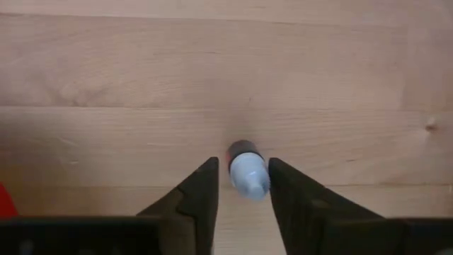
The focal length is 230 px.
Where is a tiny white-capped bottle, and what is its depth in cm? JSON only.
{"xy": [249, 174], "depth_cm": 9.6}
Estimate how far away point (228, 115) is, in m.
0.135
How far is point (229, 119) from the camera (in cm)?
13.5
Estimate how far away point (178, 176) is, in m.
0.138
